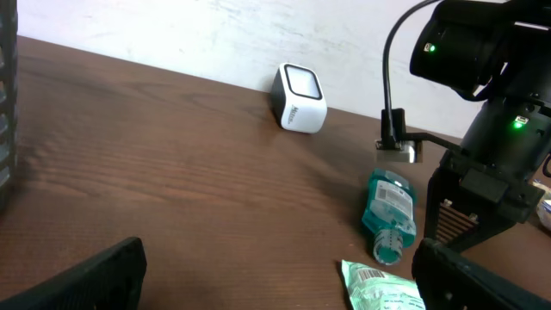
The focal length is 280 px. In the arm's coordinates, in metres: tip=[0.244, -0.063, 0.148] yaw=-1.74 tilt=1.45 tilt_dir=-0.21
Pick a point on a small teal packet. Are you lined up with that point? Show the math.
Small teal packet: at (380, 291)
Where the gripper would land if lowered straight down: below the image
Offset right in the image ≈ 0.153 m
Offset up in the image ≈ 0.090 m
Image right, in the arm's axes = (cos(yaw), sin(yaw)) = (cos(-1.74), sin(-1.74)) = (-0.168, -0.986)
Image up, in the arm's axes = (-sin(yaw), cos(yaw)) = (0.986, -0.168)
Move = offset right × image right + offset up × image up = 0.153 × (-0.168, -0.986) + 0.090 × (0.986, -0.168) = (0.063, -0.166) m
New position = tip + move = (0.244, -0.063) + (0.063, -0.166) = (0.307, -0.229) m
Distance to move = √(0.063² + (-0.166)²) = 0.178 m
Lined up (within 0.02 m)? 0.178 ≥ 0.02, so no
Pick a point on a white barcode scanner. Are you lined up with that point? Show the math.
White barcode scanner: at (299, 106)
Where the gripper would land if lowered straight down: below the image
Offset right in the image ≈ 0.075 m
Offset up in the image ≈ 0.395 m
Image right, in the arm's axes = (cos(yaw), sin(yaw)) = (cos(-1.74), sin(-1.74)) = (-0.168, -0.986)
Image up, in the arm's axes = (-sin(yaw), cos(yaw)) = (0.986, -0.168)
Move = offset right × image right + offset up × image up = 0.075 × (-0.168, -0.986) + 0.395 × (0.986, -0.168) = (0.377, -0.140) m
New position = tip + move = (0.244, -0.063) + (0.377, -0.140) = (0.621, -0.203) m
Distance to move = √(0.377² + (-0.140)²) = 0.402 m
Lined up (within 0.02 m)? 0.402 ≥ 0.02, so no
